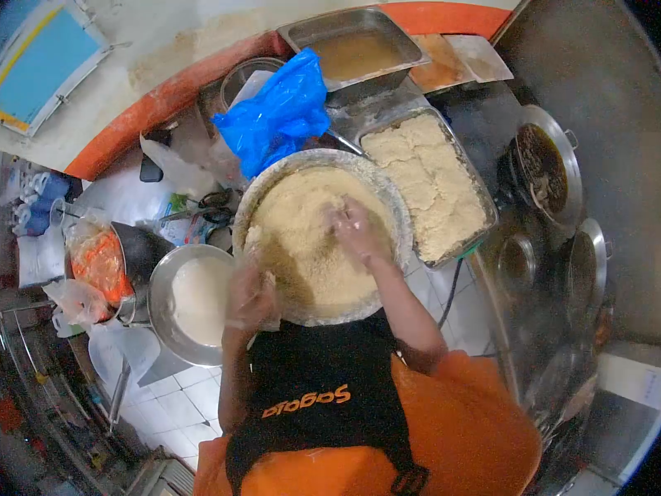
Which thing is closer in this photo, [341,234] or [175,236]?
[341,234]

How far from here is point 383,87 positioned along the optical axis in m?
0.656

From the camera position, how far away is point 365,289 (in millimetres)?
512

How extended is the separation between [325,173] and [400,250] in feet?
0.721

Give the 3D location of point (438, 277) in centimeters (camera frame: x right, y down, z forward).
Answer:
(69.8, 19.0, 153.5)

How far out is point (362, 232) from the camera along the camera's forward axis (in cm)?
42.2

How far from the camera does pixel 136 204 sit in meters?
0.567

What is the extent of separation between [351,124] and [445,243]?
1.272ft

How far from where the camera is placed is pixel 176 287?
0.531m

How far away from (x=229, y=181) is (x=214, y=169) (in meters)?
0.053

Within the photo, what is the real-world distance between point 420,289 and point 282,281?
1289 millimetres

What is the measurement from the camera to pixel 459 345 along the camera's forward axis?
1559mm

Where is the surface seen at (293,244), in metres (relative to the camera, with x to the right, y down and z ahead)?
(-0.068, -0.006, 0.475)

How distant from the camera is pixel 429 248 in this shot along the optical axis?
564 mm

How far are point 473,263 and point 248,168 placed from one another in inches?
34.82

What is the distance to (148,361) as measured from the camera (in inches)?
19.96

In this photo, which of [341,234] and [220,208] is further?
[220,208]

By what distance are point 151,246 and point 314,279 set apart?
431mm

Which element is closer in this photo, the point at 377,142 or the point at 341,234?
the point at 341,234

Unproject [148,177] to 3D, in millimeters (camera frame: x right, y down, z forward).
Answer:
(-497, -192, 546)

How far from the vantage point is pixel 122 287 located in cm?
39.4
